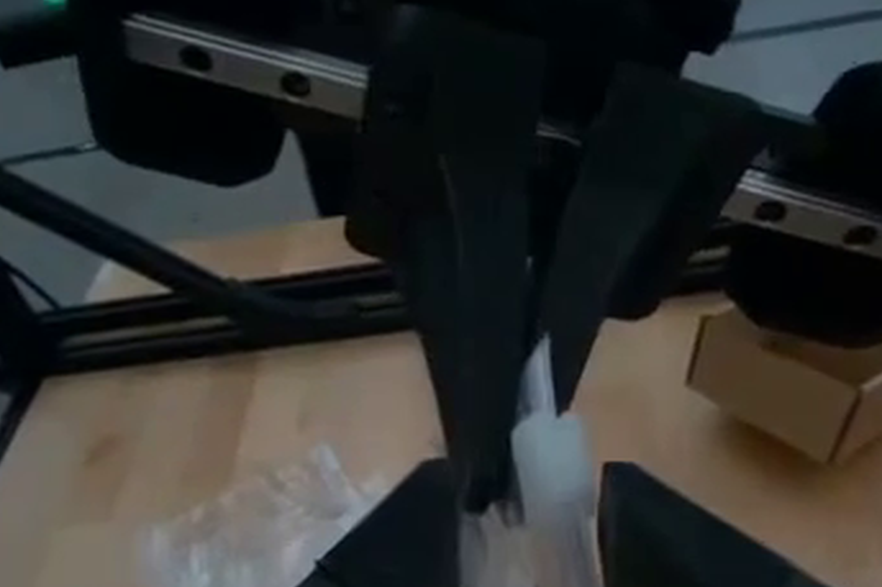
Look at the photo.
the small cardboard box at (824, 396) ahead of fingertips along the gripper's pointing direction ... 32.9 cm
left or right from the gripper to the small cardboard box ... Right
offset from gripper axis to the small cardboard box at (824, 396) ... 20.1 cm to the right; 13.0 cm down
